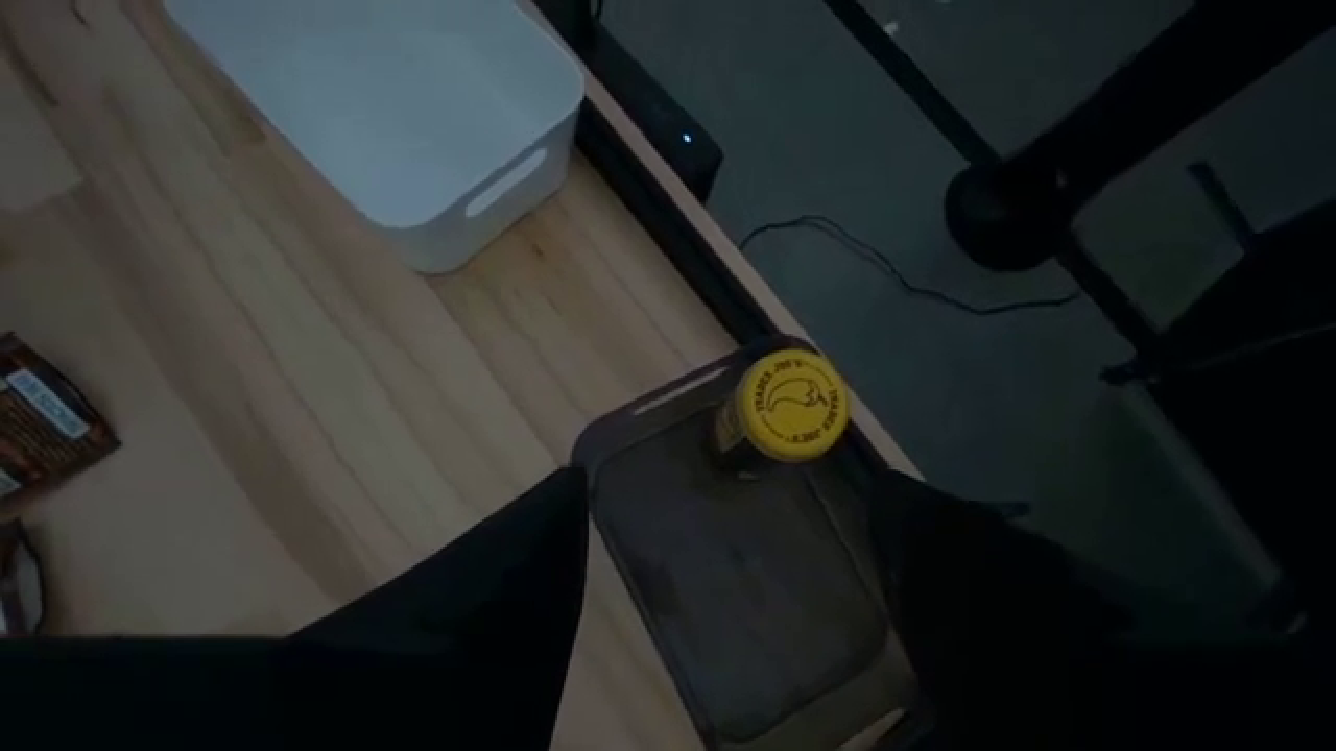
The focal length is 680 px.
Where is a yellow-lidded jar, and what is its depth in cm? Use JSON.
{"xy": [783, 407], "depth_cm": 29.9}
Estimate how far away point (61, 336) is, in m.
0.371
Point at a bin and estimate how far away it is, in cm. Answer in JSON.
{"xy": [729, 585], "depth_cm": 38.6}
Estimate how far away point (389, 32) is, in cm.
43.0
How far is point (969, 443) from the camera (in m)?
1.322
